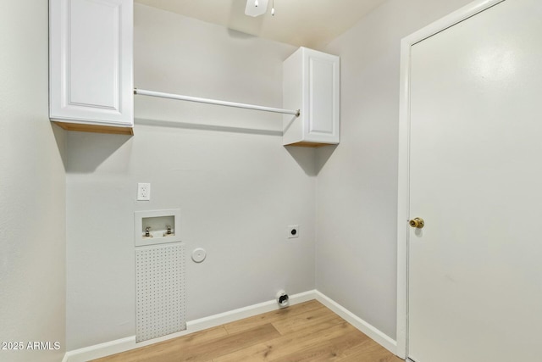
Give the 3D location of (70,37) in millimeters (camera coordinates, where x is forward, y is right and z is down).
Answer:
(1298, -1095, -783)

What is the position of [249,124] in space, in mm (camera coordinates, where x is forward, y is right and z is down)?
(2104, -191, -503)

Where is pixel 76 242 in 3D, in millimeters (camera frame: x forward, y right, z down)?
(1557, -1275, 406)

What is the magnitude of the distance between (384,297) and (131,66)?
2.30 m

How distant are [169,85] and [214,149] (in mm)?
590

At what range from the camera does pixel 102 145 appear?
1.63 m

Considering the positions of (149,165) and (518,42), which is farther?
(149,165)

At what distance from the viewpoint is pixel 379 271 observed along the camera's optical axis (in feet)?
5.82

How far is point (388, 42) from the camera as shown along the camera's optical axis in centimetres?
170

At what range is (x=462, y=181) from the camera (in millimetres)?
1298

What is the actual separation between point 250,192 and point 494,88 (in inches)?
66.4

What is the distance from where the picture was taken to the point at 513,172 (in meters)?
1.11

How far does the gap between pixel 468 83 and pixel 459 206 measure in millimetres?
662

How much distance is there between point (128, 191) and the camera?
169cm

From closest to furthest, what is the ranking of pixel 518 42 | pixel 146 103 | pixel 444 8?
1. pixel 518 42
2. pixel 444 8
3. pixel 146 103

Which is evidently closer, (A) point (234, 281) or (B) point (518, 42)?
(B) point (518, 42)

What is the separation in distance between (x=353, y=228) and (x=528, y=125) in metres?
1.22

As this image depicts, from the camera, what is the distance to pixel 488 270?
1.20 metres

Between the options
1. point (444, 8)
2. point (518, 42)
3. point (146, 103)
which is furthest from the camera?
point (146, 103)

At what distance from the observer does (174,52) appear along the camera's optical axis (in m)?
1.84

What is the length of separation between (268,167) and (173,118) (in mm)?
892

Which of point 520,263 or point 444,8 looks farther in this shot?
point 444,8

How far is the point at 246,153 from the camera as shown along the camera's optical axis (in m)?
2.09
